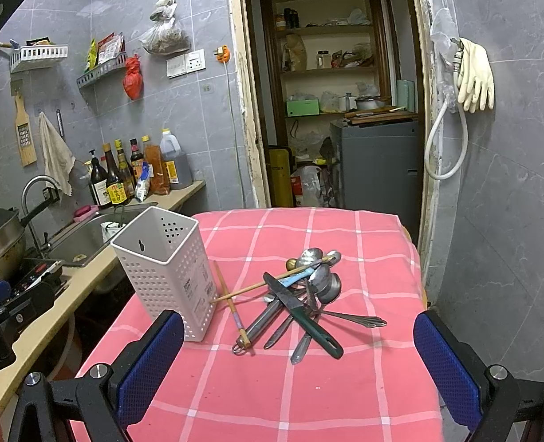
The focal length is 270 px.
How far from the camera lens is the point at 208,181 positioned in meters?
1.121

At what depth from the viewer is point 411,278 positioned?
0.404 m

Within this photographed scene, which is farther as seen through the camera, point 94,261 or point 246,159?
point 246,159

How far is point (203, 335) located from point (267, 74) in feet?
6.814

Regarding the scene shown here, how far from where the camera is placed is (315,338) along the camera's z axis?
32.3 cm

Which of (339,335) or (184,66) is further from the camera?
(184,66)

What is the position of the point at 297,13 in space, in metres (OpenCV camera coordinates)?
(0.157, -1.685, 1.744)

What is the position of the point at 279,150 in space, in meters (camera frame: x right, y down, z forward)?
(0.050, -0.497, 1.881)

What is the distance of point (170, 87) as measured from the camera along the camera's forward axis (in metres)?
0.971

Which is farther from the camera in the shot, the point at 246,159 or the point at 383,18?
the point at 383,18

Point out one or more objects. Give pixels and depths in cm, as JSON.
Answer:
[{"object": "sauce bottle", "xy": [116, 184], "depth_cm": 96.0}]

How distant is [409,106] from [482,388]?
5.652 feet

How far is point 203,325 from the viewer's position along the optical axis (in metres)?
0.358

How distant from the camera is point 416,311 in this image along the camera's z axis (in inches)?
13.17

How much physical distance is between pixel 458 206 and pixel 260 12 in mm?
2013

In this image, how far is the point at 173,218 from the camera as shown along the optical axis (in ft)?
1.276

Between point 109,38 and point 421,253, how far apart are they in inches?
68.72

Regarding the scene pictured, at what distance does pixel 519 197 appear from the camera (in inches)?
19.53
